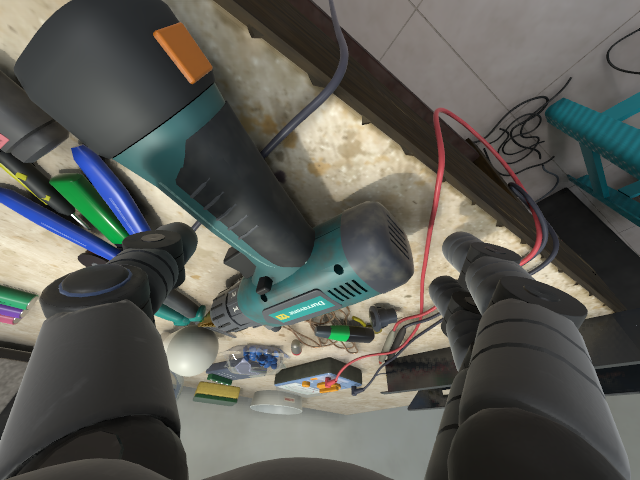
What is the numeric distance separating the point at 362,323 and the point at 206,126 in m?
0.262

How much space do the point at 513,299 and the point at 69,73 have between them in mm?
152

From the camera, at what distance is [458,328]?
0.117 metres

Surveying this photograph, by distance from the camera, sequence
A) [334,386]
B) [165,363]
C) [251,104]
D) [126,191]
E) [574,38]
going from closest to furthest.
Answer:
[165,363]
[251,104]
[126,191]
[334,386]
[574,38]

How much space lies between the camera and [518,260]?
0.112 meters

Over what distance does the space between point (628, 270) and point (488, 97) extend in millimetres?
589

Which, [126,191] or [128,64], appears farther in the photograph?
[126,191]

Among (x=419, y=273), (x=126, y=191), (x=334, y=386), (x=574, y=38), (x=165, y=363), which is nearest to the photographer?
(x=165, y=363)

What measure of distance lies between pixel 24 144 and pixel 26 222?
0.122 m

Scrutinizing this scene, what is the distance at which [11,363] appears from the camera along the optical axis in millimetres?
404

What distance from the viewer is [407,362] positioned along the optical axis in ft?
1.220

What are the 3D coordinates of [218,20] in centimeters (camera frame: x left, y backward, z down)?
(4.2, -10.2, -9.0)

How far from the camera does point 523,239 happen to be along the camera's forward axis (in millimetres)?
192

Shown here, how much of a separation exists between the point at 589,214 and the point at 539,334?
1070 mm

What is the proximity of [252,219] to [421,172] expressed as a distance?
4.01 inches

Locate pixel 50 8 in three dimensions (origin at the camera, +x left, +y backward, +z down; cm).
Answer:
(11.1, -10.2, -9.5)

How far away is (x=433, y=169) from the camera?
15.0 cm

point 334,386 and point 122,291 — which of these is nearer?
point 122,291

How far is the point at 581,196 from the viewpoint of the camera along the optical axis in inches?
35.14

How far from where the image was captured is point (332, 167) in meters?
0.149

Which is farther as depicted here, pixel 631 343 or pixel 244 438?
pixel 244 438

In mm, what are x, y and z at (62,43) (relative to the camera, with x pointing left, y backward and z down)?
(72, -70, -55)

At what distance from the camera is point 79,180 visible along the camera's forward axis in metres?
0.158
